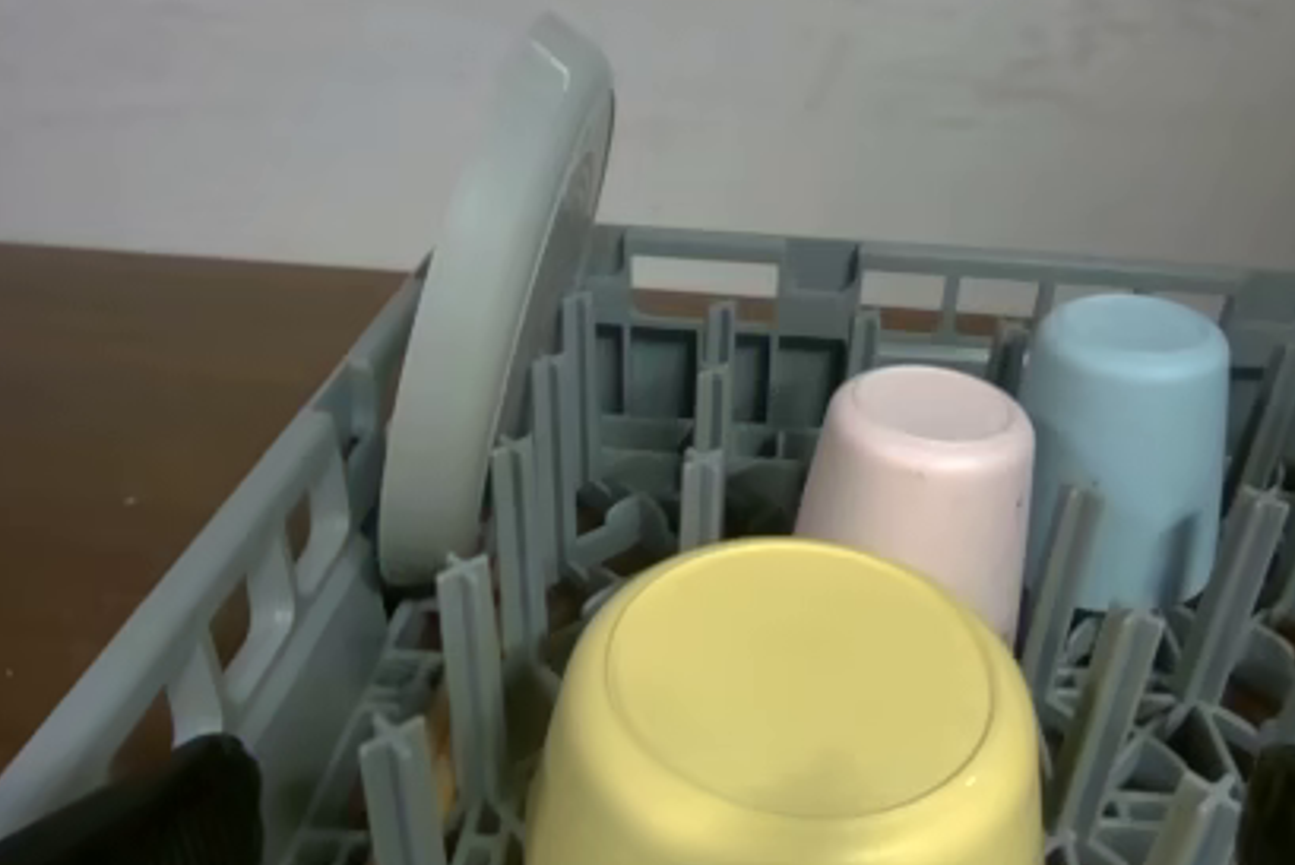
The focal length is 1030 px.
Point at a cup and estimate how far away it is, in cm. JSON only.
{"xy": [926, 445], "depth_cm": 26.9}
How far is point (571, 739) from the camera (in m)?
0.198
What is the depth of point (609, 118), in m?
0.337
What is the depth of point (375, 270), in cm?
63.3
